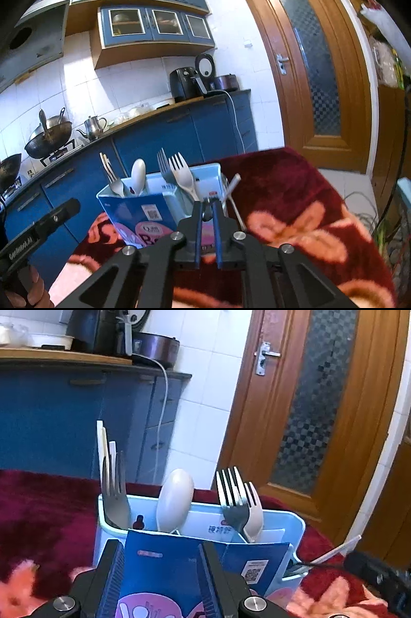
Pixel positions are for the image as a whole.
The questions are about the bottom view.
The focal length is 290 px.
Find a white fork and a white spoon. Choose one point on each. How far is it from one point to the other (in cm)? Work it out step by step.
White fork: pixel (256, 518), depth ≈ 25.8 cm
White spoon: pixel (174, 499), depth ≈ 23.2 cm
Gap across the image ≈ 8.0 cm
Depth gap = 25.8 − 23.2 = 2.6 cm
Total distance = √(gap across the image² + depth gap²) = √(8.0² + 2.6²) = 8.4 cm
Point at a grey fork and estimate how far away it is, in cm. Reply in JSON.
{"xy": [116, 499], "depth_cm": 21.6}
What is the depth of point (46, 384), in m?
0.626
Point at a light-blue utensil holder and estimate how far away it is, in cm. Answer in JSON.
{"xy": [291, 523], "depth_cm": 27.0}
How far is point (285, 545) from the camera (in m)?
0.196
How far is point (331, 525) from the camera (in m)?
1.424
